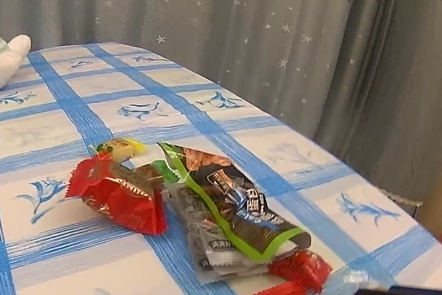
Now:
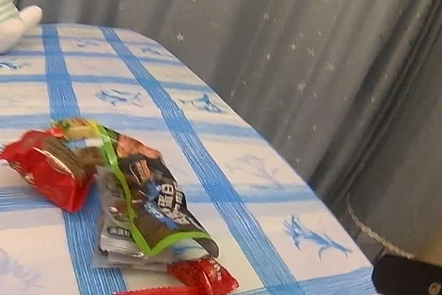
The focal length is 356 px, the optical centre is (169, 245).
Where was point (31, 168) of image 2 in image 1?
[105, 199]
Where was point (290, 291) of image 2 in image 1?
[366, 263]
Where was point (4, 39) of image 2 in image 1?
[1, 74]
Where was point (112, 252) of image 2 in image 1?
[219, 266]
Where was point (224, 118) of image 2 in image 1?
[244, 111]
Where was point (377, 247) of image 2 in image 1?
hidden
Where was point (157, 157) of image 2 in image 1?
[230, 164]
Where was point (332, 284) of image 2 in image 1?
[396, 248]
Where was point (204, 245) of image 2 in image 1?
[300, 239]
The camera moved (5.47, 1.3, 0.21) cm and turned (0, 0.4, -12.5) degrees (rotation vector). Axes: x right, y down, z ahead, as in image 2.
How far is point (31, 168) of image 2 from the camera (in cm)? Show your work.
In image 1: (105, 199)
Lens distortion: too large to triangulate
Estimated depth ≈ 21.2 cm
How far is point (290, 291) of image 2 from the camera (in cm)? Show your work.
In image 1: (366, 263)
Lens distortion: too large to triangulate
Estimated depth ≈ 23.0 cm
